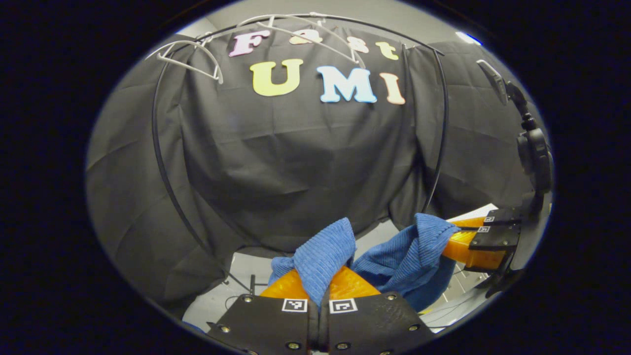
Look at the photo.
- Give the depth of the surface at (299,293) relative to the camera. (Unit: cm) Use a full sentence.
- Measured from the camera, the surface at (299,293) is 7.6 centimeters away.
